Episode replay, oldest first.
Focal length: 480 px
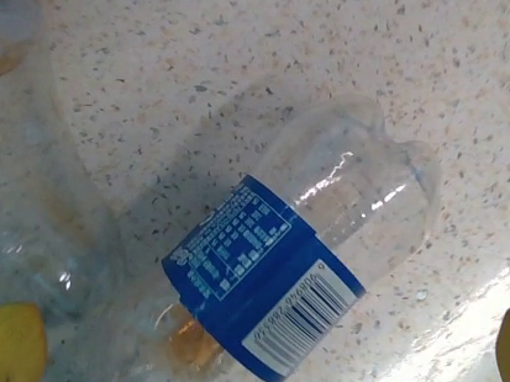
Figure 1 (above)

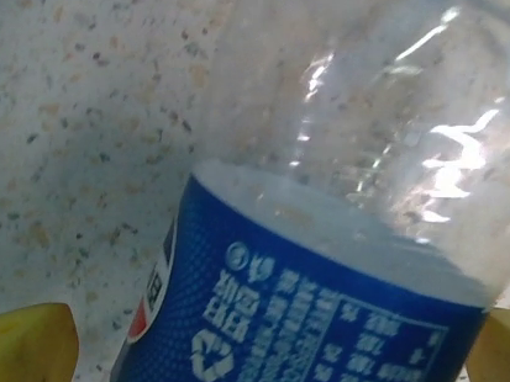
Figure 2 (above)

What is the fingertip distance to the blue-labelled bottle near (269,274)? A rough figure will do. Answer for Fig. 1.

Estimated at 45 millimeters.

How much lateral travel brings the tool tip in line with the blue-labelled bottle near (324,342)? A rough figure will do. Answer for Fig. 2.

7 millimeters to the right, approximately.

